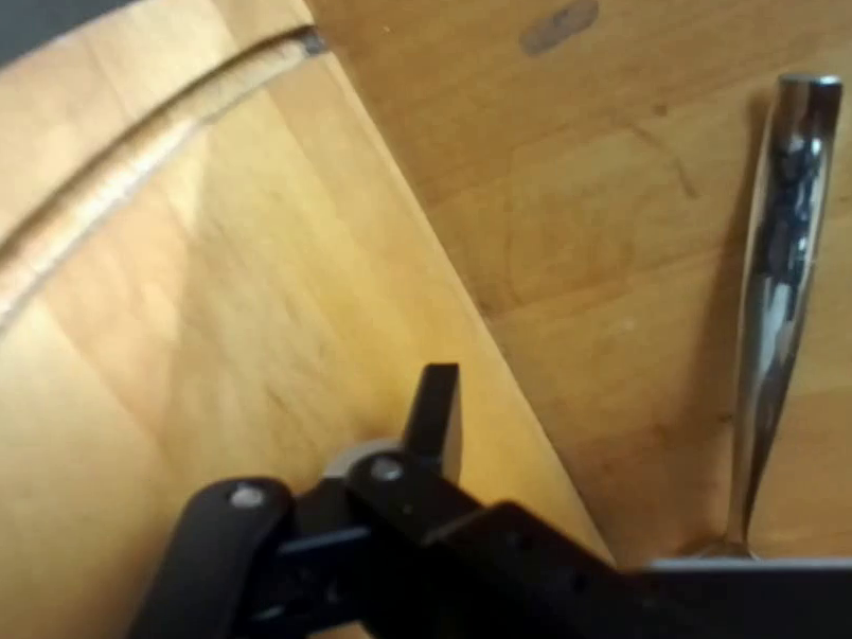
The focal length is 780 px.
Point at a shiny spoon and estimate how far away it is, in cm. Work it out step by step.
Pixel: (777, 297)
Endpoints: (742, 307), (805, 318)
Size in the image = sqrt((805 - 742)**2 + (318 - 307)**2) = 64 px
Physical size ~ 1.5 cm
Depth = focal length * physical size / size in the image = 780 * 1.5 / 64 = 18.3 cm
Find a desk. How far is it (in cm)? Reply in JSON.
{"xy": [586, 170], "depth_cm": 19.6}
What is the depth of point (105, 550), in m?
0.12
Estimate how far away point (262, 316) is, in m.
0.15
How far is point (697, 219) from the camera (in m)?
0.19
